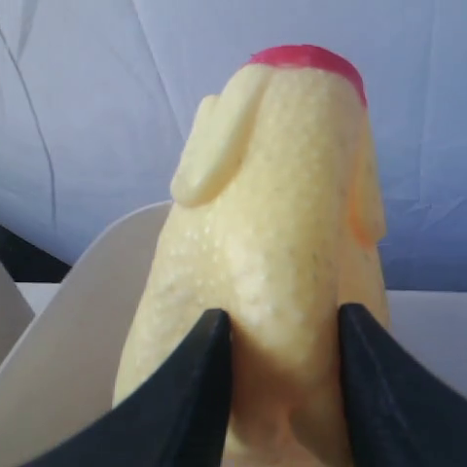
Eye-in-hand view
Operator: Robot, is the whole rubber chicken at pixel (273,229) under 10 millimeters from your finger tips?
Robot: Nope
